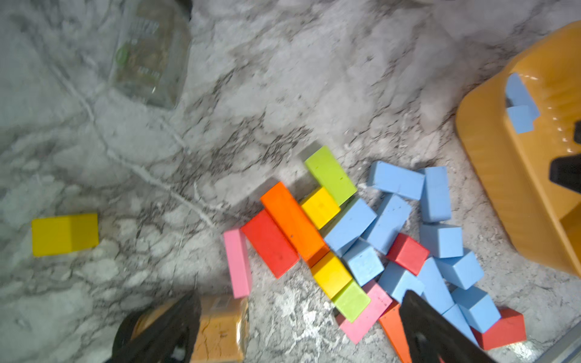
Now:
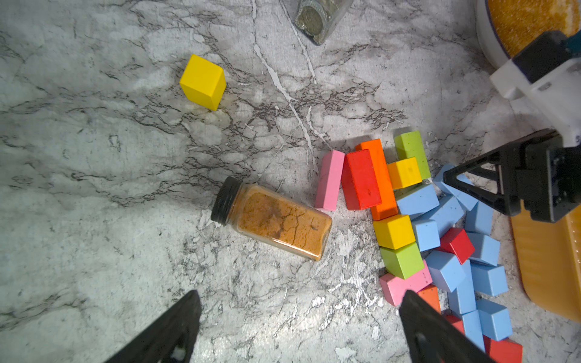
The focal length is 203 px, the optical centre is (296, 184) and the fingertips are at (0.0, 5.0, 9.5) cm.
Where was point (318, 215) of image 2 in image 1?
[224, 317]
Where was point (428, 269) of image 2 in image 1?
[384, 291]
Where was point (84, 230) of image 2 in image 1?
out of view
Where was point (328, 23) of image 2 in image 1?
[164, 82]
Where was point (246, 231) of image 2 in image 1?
out of view
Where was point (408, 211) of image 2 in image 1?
[340, 244]
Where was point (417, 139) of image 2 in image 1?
[326, 157]
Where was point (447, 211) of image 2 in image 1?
[389, 216]
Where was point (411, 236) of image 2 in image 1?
[346, 276]
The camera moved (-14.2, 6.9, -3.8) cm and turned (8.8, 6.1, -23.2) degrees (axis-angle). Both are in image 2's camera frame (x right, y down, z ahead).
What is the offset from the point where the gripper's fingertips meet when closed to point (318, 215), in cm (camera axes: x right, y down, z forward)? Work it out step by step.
Same point in image 1: (224, 317)
Lens distortion: small
With the camera's turn undone = (224, 317) rotated by (-8.8, -6.1, 23.2) degrees = (126, 323)
Shift in x = 126 − 318 = -192 px
Pixels from centre = 126 − 296 = -170 px
Depth = (focal length × move right − pixels from centre × move ahead) / shift = (203 × (-14.2) − (-170) × (-3.8)) / (-192) = (-2882.6 − 646) / (-192) = -3528.6 / (-192) = 18.4 cm
Right of the camera ≈ 2.0 cm
Down from the camera ≈ 2.6 cm
Offset = (right, down, depth) − fingertips = (2.0, 2.6, 18.4) − (0.0, 5.0, 9.5) = (2.0, -2.4, 8.9) cm
Between the fingers? no
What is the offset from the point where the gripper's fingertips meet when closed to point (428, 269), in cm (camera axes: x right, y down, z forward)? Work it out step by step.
Same point in image 1: (384, 291)
Lens distortion: small
With the camera's turn undone = (384, 291) rotated by (-8.8, -6.1, 23.2) degrees = (309, 355)
Shift in x = 309 − 428 = -119 px
Pixels from centre = 309 − 296 = 13 px
Depth = (focal length × move right − pixels from centre × move ahead) / shift = (203 × (-14.2) − 13 × (-3.8)) / (-119) = (-2882.6 − (-49.4)) / (-119) = -2833.2 / (-119) = 23.8 cm
Right of the camera ≈ 15.5 cm
Down from the camera ≈ 9.2 cm
Offset = (right, down, depth) − fingertips = (15.5, 9.2, 23.8) − (0.0, 5.0, 9.5) = (15.5, 4.2, 14.3) cm
Between the fingers? no
